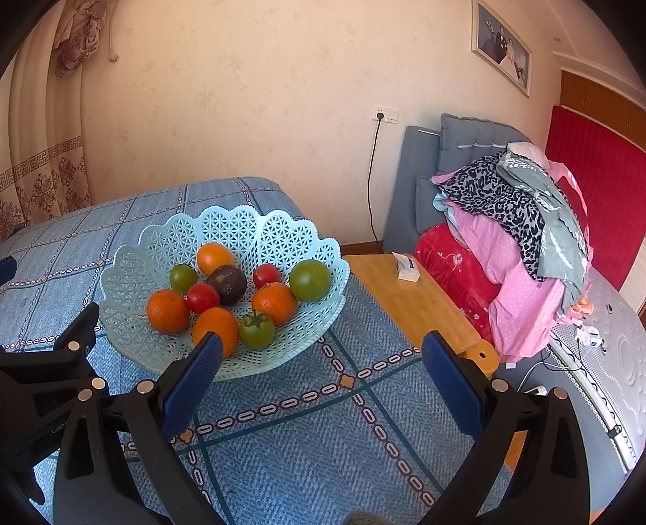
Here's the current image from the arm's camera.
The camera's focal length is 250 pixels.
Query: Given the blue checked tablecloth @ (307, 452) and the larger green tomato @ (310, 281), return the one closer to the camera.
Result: The blue checked tablecloth.
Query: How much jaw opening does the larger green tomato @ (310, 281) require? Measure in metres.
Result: 0.03 m.
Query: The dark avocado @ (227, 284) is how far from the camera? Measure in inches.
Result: 8 in.
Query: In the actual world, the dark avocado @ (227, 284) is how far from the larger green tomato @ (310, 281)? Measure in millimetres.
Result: 74 mm.
